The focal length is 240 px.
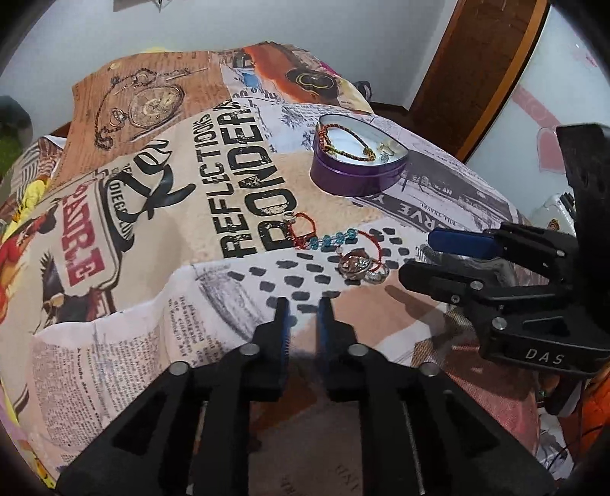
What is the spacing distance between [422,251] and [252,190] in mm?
145

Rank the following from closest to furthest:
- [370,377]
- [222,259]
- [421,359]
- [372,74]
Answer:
[370,377]
[421,359]
[222,259]
[372,74]

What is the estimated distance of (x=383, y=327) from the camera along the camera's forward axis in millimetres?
123

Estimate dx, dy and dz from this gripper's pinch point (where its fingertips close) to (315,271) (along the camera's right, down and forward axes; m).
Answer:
(0.007, -0.018, 0.018)

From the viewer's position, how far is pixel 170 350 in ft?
0.317

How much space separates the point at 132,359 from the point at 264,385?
0.100 metres

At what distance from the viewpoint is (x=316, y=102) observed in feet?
1.685

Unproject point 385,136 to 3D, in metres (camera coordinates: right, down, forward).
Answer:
(0.085, -0.115, 0.220)

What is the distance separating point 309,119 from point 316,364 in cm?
25.5

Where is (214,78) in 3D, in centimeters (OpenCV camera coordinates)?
(-19.2, -35.1, 37.4)

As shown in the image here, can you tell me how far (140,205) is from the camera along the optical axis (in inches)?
7.00

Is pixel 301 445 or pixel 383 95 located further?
pixel 383 95

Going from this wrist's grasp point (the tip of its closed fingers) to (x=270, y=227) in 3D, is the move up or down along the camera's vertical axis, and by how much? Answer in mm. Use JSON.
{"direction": "up", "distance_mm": 48}

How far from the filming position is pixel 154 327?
4.47 inches

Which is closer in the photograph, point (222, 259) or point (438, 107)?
point (222, 259)

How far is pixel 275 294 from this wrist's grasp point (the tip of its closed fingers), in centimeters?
1.8

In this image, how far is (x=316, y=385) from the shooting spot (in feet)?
0.328

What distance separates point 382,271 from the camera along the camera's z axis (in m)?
0.157

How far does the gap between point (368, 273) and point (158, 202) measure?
167 mm

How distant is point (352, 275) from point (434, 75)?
2151 mm

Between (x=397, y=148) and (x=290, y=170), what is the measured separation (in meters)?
0.112

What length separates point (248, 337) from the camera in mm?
112

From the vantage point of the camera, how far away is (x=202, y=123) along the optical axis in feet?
0.727

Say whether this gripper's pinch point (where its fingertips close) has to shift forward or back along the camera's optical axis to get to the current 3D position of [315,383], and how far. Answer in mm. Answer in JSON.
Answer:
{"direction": "back", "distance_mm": 30}

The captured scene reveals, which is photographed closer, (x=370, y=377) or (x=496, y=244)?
(x=370, y=377)

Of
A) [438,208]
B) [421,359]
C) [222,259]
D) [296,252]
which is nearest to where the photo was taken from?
[421,359]

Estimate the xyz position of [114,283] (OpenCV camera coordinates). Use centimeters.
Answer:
(-14.4, 2.8, 13.3)
